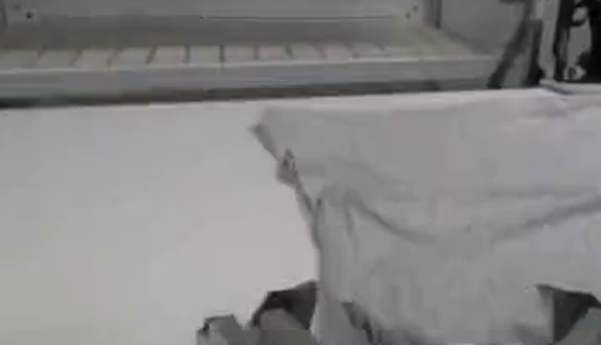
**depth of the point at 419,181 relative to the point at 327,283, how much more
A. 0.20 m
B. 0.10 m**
B. 0.10 m

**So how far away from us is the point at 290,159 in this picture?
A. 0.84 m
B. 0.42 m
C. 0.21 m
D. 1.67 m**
B. 0.42 m

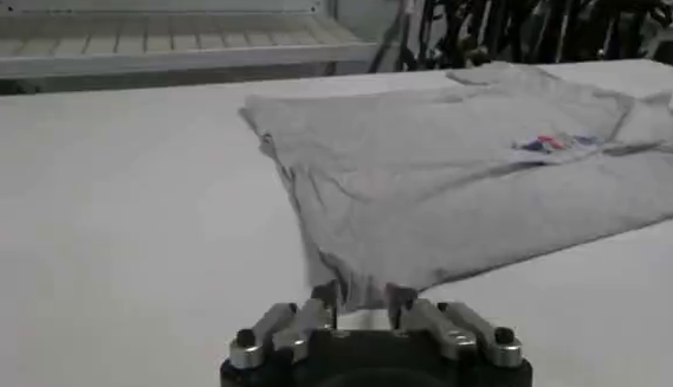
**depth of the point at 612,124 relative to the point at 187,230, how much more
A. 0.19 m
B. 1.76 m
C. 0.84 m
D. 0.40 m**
A. 0.19 m

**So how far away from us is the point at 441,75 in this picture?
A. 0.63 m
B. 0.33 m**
A. 0.63 m

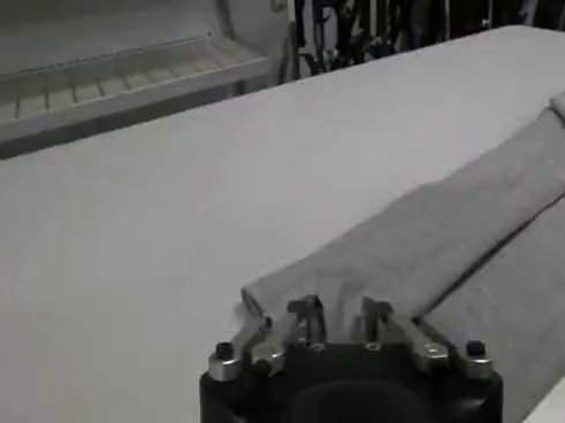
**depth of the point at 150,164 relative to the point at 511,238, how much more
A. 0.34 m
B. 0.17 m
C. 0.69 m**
B. 0.17 m

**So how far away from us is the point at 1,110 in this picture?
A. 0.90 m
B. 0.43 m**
A. 0.90 m

